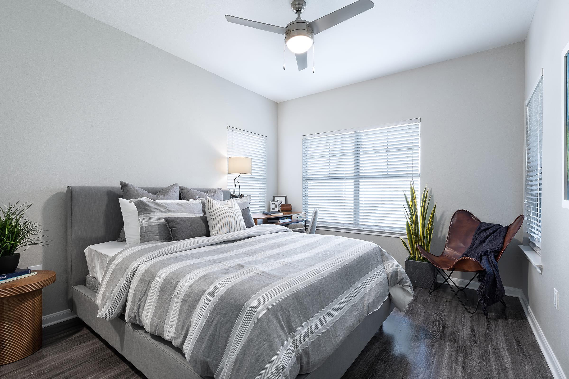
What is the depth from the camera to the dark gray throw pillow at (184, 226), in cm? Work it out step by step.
Edge pixels: (167, 227), (207, 222)
Real size across the view ≈ 34.5 cm
Apparent size = √((207 - 167)² + (227 - 222)²) = 40 px
Focal length ≈ 280 px
Distance = focal length · real size / apparent size = 280 · 34.5 / 40 = 241.5 cm
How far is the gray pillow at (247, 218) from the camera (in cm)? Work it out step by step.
Edge pixels: (244, 208), (250, 227)
Real size across the view ≈ 22.4 cm
Apparent size = √((250 - 244)² + (227 - 208)²) = 20 px
Distance = focal length · real size / apparent size = 280 · 22.4 / 20 = 313.6 cm
